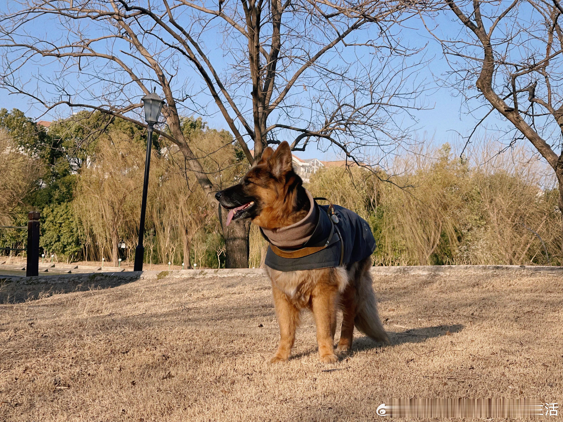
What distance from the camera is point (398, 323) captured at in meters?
5.97

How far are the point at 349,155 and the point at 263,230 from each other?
9.08 m

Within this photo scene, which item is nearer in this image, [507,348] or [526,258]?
[507,348]

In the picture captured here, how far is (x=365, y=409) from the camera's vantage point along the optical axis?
2.98m

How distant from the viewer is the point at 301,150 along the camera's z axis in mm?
13297

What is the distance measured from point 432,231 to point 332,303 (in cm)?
1380

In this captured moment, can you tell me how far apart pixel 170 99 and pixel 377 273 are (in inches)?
289

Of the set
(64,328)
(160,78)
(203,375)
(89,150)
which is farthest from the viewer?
(89,150)

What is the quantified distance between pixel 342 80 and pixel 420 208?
731 centimetres

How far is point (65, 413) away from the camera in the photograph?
3.10 m

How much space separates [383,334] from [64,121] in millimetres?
11958

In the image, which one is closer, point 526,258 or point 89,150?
point 526,258

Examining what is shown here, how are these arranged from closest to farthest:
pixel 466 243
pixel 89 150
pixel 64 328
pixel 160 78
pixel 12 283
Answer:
pixel 64 328
pixel 12 283
pixel 160 78
pixel 466 243
pixel 89 150

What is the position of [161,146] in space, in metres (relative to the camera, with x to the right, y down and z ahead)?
(-5.94, -3.19, 24.00)

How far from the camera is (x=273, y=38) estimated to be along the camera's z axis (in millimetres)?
12477

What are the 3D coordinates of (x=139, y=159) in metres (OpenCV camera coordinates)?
(-6.73, -2.45, 22.91)

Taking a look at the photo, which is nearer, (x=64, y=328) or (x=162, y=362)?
(x=162, y=362)

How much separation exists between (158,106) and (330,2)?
594 cm

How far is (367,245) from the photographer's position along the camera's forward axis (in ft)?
15.9

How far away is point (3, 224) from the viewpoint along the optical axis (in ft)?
78.2

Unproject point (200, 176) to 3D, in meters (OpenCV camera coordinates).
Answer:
(-2.23, -0.94, 13.23)

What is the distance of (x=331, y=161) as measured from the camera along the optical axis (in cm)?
2175

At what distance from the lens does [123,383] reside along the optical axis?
363 centimetres
